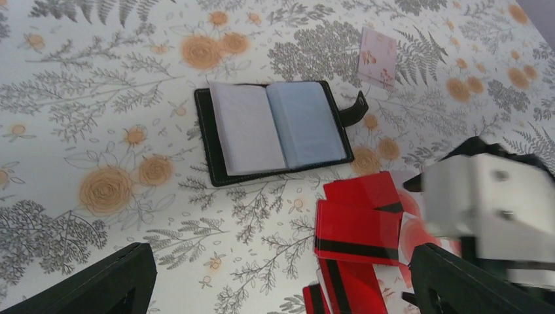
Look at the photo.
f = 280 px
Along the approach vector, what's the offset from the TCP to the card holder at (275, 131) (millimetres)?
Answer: roughly 206 millimeters
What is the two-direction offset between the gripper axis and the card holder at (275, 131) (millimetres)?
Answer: left: 8 millimeters, down: 29 millimeters
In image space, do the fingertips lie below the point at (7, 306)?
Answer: no
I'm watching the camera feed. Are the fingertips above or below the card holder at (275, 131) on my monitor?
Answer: below
